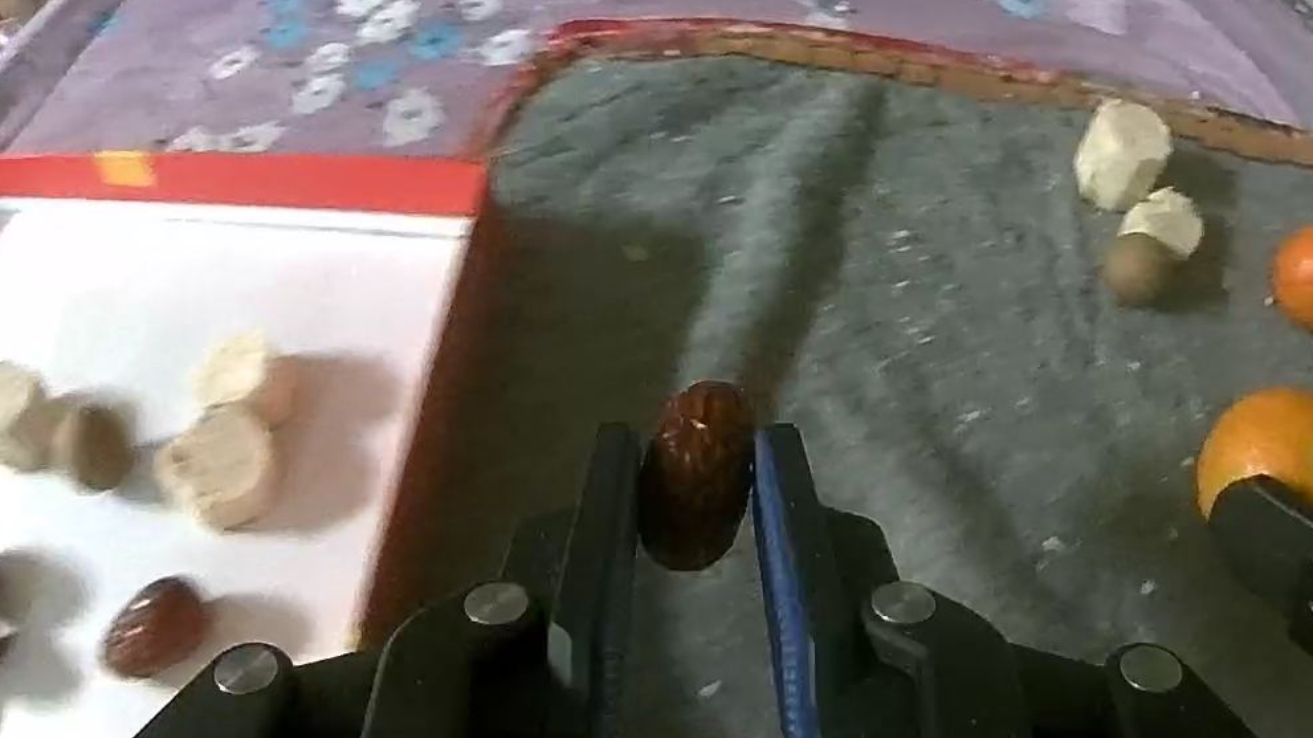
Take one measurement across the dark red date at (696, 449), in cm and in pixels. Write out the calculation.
True span ≈ 3.0 cm
Edges: (690, 571), (700, 382)
Apparent span = √((700 - 690)² + (571 - 382)²) = 189 px
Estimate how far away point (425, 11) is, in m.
0.310
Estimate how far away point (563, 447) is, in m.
0.191
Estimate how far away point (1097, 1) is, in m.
0.315
